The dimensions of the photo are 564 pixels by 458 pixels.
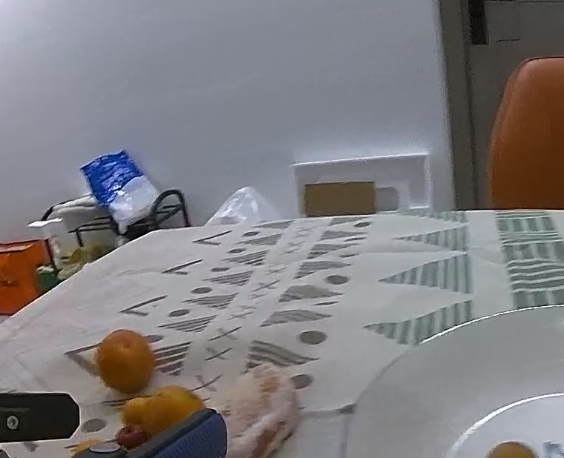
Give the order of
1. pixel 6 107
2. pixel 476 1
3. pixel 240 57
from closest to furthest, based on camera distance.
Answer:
pixel 476 1, pixel 240 57, pixel 6 107

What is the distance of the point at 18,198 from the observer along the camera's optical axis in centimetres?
244.0

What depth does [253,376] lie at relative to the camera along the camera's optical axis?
31.8 centimetres

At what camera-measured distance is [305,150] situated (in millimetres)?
1881

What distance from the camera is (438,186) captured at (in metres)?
1.749

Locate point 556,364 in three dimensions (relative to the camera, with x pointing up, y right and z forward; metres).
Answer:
(-0.071, 0.142, 0.258)

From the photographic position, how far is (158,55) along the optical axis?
1965 millimetres

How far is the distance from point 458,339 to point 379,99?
61.19 inches

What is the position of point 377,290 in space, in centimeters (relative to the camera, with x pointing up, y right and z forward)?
(-4.7, 7.3, 41.9)

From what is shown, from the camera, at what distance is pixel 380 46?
66.17 inches

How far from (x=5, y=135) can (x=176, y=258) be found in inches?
86.27

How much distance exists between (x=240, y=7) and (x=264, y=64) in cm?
22.5

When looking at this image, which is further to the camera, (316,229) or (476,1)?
(476,1)

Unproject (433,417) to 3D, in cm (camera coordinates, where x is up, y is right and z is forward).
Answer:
(-8.9, 7.0, 24.4)

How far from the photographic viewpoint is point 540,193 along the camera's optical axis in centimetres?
68.7

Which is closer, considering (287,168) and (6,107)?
(287,168)

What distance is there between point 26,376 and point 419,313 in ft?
1.007

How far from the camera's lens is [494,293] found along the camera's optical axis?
0.379m

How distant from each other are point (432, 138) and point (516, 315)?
151.3 cm

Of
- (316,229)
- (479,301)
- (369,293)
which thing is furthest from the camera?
(316,229)

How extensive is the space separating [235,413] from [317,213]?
1600mm

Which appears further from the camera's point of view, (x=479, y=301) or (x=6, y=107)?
(x=6, y=107)

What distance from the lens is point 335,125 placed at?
1818 mm
